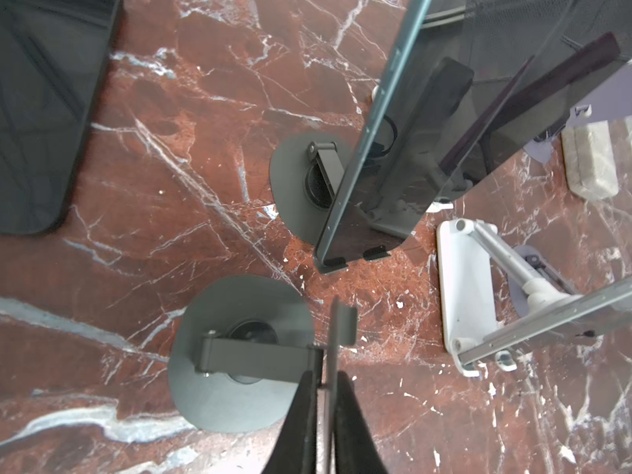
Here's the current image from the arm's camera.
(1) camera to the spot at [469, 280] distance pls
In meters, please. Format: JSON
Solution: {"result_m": 0.237}
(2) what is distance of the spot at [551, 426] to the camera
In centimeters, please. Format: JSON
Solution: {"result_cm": 26.6}
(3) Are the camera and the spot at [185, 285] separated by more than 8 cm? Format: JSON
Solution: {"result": true}
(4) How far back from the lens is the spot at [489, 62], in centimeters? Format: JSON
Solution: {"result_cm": 9.8}
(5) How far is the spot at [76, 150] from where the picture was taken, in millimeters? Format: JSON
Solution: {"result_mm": 138}
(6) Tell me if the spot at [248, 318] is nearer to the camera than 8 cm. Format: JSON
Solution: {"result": false}
